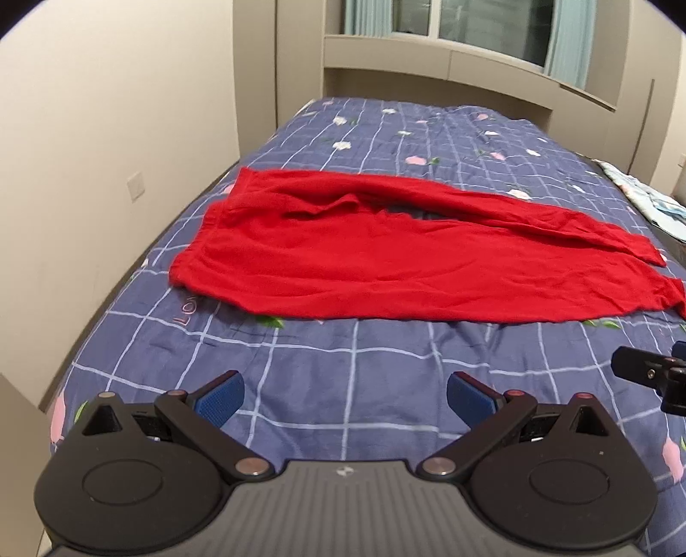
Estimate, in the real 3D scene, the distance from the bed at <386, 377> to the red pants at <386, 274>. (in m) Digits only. 0.125
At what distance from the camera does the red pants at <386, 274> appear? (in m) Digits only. 0.324
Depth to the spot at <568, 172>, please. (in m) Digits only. 0.678
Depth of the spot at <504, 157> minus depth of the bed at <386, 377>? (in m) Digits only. 0.477
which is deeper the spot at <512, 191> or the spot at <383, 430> spot at <512, 191>
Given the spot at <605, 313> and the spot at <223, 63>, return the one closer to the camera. spot at <605, 313>
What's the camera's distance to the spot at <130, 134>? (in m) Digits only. 0.893
